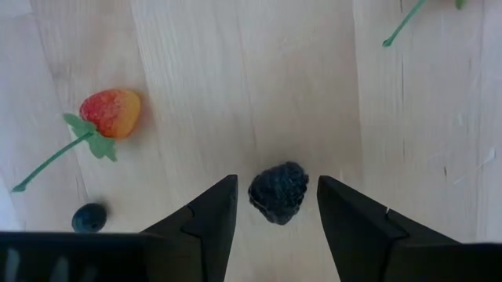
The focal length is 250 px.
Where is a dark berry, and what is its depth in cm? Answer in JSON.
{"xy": [278, 193], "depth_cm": 10.6}
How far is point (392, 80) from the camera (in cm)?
10.9
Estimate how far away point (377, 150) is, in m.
0.115
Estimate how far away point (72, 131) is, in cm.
13.1
